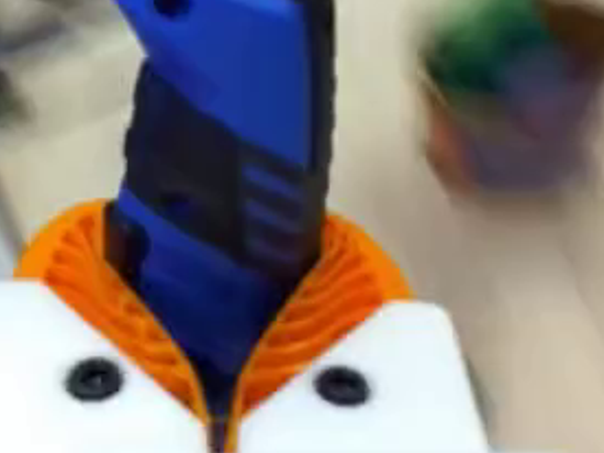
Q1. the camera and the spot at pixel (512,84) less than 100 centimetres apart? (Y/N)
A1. Y

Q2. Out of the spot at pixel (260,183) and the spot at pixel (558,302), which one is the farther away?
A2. The spot at pixel (558,302)

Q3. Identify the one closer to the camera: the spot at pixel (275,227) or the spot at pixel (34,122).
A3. The spot at pixel (275,227)

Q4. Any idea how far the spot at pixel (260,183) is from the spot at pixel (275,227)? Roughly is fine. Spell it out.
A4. One centimetre

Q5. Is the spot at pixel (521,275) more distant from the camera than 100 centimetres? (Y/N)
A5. N

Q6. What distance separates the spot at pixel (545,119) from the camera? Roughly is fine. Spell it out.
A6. Fifty-one centimetres

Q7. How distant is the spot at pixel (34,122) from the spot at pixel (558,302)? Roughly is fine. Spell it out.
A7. Forty-two centimetres

